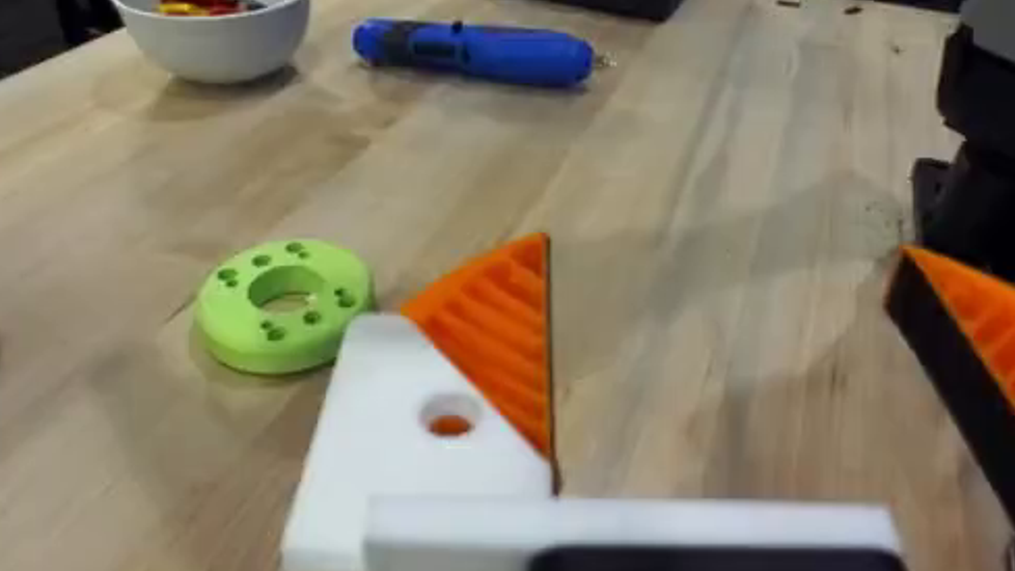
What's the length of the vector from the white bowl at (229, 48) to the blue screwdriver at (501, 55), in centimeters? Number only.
21.0
